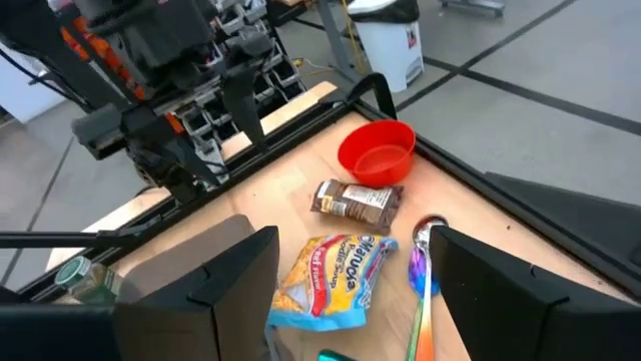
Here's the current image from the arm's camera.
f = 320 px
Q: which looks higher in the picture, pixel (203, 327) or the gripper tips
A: the gripper tips
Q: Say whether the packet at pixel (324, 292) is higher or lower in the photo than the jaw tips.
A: lower
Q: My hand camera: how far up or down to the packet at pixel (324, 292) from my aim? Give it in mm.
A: down: 172
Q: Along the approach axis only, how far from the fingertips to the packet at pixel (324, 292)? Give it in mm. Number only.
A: 183
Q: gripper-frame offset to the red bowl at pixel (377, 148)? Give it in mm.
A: right: 80 / down: 82 / forward: 432
